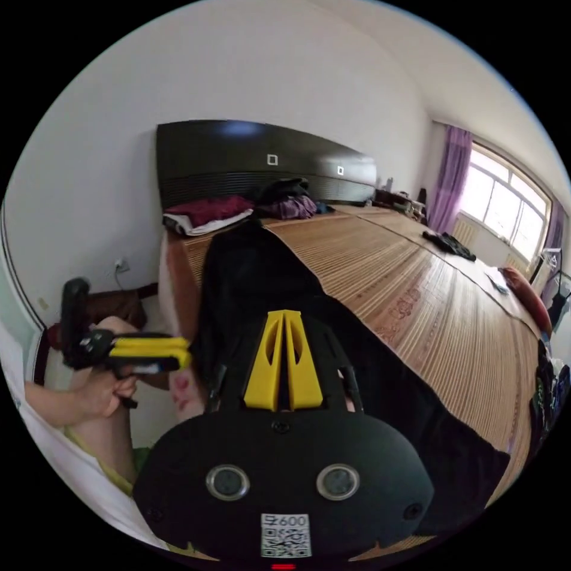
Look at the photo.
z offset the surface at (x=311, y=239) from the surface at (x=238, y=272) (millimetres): 280
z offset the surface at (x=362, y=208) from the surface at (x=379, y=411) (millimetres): 1469
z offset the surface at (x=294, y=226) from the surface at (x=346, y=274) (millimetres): 315
